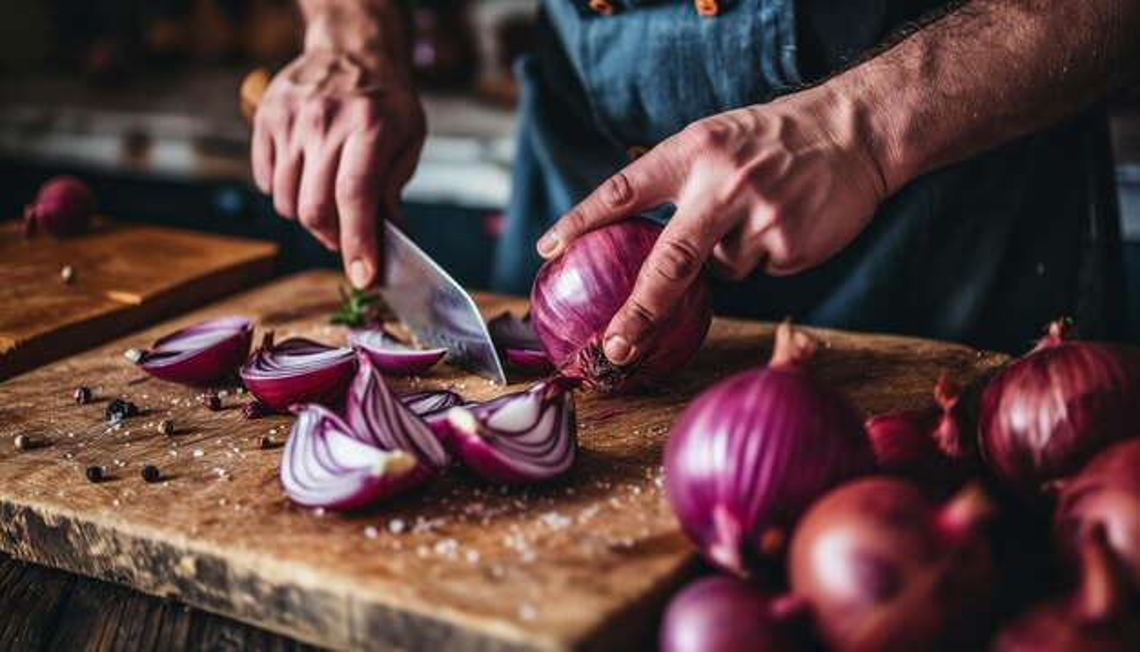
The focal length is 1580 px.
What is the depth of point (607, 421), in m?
0.77
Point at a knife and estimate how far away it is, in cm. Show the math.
Location: (419, 288)
Opposite edges: (244, 81), (499, 383)
Apparent size = sqrt((499 - 244)^2 + (383 - 81)^2) = 395 px
True size ≈ 21.9 cm
Distance from the camera = focal length * true size / apparent size = 1580 * 21.9 / 395 = 87.6 cm
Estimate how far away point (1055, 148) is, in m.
0.96
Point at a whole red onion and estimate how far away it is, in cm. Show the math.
Location: (760, 456)
Opposite edges: (696, 543), (814, 343)
Apparent size = sqrt((814 - 696)^2 + (543 - 343)^2) = 232 px
True size ≈ 8.7 cm
Distance from the camera = focal length * true size / apparent size = 1580 * 8.7 / 232 = 59.2 cm
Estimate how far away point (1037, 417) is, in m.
0.63
